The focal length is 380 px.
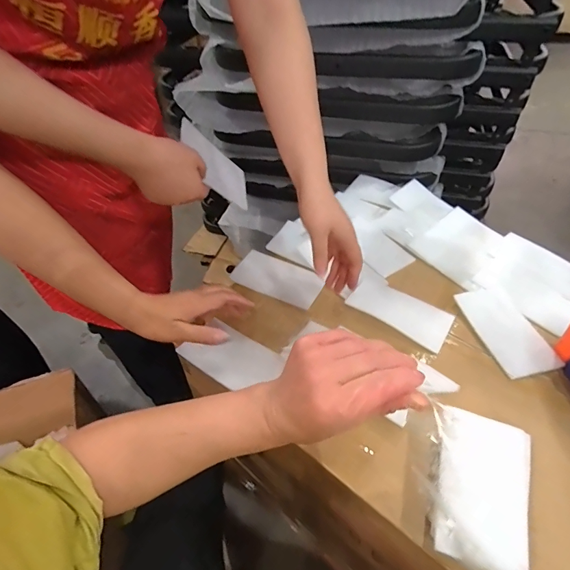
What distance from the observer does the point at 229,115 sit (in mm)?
947

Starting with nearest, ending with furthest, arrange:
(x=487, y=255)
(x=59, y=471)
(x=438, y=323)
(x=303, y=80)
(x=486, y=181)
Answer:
(x=59, y=471), (x=303, y=80), (x=438, y=323), (x=487, y=255), (x=486, y=181)

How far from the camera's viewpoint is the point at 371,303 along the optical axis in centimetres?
57.4

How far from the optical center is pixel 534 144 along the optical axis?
218.7 cm

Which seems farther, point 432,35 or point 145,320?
point 432,35

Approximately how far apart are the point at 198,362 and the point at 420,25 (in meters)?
0.704

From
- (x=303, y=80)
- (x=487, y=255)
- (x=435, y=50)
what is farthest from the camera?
(x=435, y=50)

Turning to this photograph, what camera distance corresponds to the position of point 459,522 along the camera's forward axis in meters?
0.357

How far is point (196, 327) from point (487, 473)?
1.124ft

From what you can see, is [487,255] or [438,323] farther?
[487,255]

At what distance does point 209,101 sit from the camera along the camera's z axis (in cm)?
96.4

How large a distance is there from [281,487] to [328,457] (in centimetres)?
28.0

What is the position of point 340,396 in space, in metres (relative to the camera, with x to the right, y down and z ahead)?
(0.035, 0.071, 0.245)

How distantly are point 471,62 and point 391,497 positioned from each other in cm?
77.2

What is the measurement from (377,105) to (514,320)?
53.0 cm

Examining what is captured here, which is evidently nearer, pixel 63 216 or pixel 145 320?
pixel 145 320

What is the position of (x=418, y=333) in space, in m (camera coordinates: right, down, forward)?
(0.191, 0.069, 0.544)

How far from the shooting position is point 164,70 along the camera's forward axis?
1077 millimetres

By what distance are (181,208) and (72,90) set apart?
4.214ft

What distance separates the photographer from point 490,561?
1.099 feet

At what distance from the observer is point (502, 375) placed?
498 millimetres

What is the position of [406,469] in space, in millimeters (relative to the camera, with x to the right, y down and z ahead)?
(125, 190, 394)

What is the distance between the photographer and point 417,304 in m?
0.584
